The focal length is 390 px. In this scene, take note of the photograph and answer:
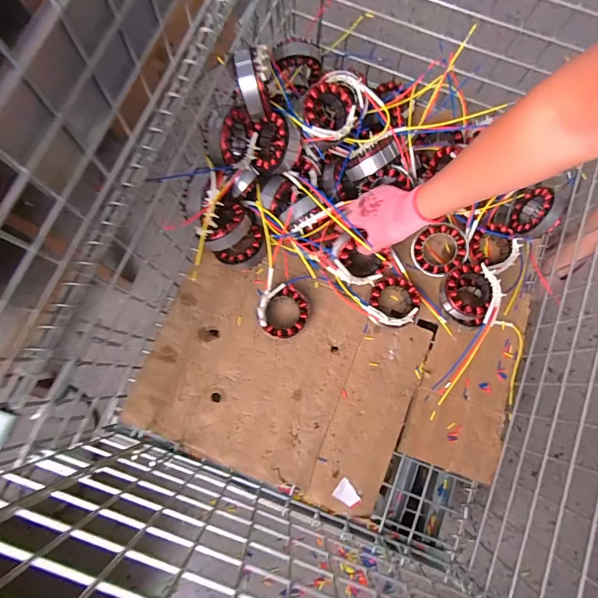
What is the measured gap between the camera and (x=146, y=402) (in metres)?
0.613

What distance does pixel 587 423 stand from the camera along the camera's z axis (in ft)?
1.504

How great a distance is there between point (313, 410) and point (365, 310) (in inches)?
7.29

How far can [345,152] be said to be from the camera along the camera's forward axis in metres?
0.674

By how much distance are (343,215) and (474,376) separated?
13.90 inches

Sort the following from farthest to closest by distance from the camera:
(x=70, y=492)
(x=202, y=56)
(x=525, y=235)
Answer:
(x=525, y=235) → (x=202, y=56) → (x=70, y=492)

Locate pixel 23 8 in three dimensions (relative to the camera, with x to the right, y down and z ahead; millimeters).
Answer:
(-209, -220, 295)

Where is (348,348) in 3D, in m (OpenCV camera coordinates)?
(0.084, 0.084, 0.660)

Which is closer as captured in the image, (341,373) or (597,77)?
(597,77)

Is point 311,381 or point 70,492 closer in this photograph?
point 70,492

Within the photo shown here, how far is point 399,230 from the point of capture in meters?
0.520

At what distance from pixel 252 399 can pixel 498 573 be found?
1.339 ft

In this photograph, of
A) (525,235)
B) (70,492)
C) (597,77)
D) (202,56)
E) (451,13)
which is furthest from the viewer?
(525,235)

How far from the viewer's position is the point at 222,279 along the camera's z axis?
26.40 inches

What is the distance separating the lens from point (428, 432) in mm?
628

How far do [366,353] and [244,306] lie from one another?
22.3 cm

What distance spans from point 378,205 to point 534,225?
1.062ft

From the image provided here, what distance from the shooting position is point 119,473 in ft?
1.565

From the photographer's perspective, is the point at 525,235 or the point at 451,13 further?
the point at 525,235

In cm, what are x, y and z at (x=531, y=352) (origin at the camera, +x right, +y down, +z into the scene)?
(36.9, 8.5, 61.9)

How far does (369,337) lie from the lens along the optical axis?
66.5 cm

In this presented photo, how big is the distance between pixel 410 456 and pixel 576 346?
0.951ft

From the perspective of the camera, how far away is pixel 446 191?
0.415 meters
